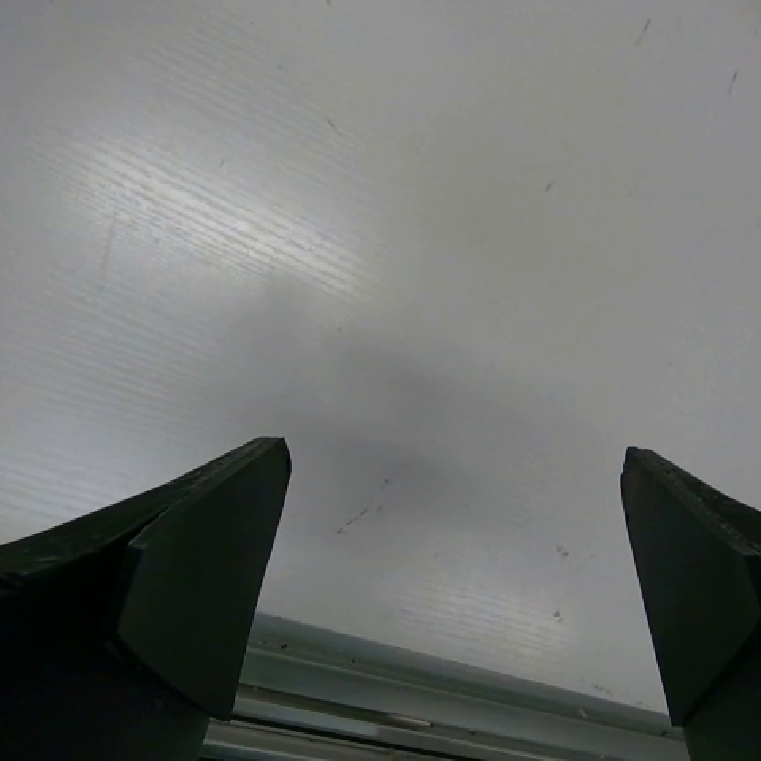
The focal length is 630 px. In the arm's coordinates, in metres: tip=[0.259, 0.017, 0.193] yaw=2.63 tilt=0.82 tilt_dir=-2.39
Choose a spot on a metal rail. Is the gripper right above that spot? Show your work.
Metal rail: at (397, 698)
Going straight down, the gripper lands at: (355, 379)
Error right in the image ≈ 0.022 m
Error up in the image ≈ -0.191 m
Image right, in the arm's axes = (cos(yaw), sin(yaw)) = (cos(2.63), sin(2.63)) = (-0.872, 0.490)
Image up, in the arm's axes = (-sin(yaw), cos(yaw)) = (-0.490, -0.872)
Move = error right × image right + error up × image up = 0.022 × (-0.872, 0.490) + (-0.191) × (-0.490, -0.872) = (0.074, 0.177) m
Target = tip + move = (0.259, 0.017) + (0.074, 0.177) = (0.333, 0.194) m
Length of the move = √(0.074² + 0.177²) = 0.192 m
Lined up (within 0.02 m)? 0.192 ≥ 0.02, so no
